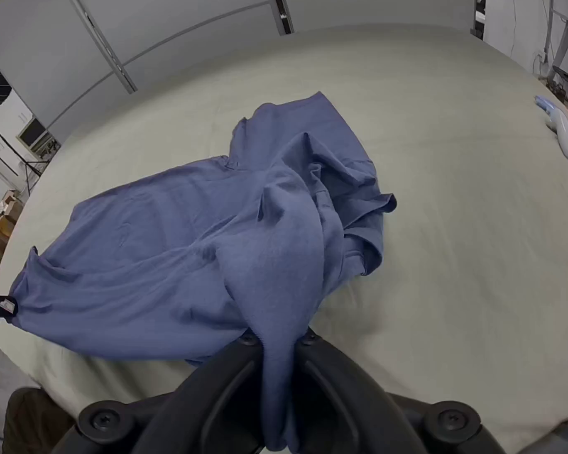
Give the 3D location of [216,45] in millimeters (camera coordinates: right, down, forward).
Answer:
(-366, -1016, 1030)

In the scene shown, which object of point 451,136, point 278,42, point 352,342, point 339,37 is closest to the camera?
point 352,342

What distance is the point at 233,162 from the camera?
0.303 metres

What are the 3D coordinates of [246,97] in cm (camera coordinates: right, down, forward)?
(-7.7, -27.4, 44.9)

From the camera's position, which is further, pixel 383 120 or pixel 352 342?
pixel 383 120

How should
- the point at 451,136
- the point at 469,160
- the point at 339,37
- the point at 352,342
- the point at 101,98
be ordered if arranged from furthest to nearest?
the point at 101,98 → the point at 339,37 → the point at 451,136 → the point at 469,160 → the point at 352,342

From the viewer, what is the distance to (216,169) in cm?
29.8

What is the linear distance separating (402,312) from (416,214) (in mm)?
110

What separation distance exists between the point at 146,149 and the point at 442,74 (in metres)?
0.683

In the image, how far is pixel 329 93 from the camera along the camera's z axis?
0.391 m

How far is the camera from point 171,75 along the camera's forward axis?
30.70 inches

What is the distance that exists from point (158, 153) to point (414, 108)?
19.16 inches

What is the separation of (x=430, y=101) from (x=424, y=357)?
39.7cm

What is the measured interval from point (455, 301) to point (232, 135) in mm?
392

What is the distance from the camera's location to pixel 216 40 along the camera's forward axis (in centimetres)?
100.1

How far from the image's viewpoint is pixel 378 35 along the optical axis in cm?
55.8

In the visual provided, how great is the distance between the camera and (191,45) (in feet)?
3.302

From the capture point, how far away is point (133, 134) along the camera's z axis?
1.708ft

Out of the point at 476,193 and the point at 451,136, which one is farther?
the point at 451,136

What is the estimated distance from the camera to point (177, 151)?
0.404m

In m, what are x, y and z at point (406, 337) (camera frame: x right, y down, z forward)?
(0.112, 0.100, 0.182)

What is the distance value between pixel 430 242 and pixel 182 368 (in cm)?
30.0

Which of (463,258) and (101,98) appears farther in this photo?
(101,98)
